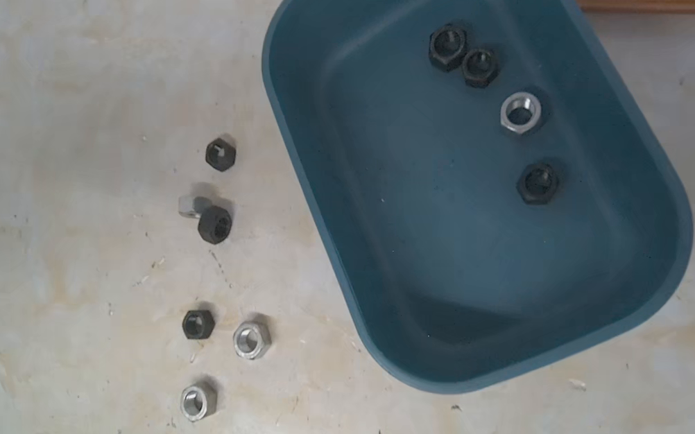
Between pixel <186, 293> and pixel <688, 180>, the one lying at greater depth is pixel <186, 293>.
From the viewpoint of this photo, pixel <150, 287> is 37.8 cm away.
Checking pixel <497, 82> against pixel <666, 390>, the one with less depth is pixel <666, 390>.
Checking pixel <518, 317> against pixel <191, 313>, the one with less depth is pixel <518, 317>.
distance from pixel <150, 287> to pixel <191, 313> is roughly 5.5 cm
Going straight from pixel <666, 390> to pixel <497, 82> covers 19.0 cm.
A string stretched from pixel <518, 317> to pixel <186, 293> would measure 24.6 cm.
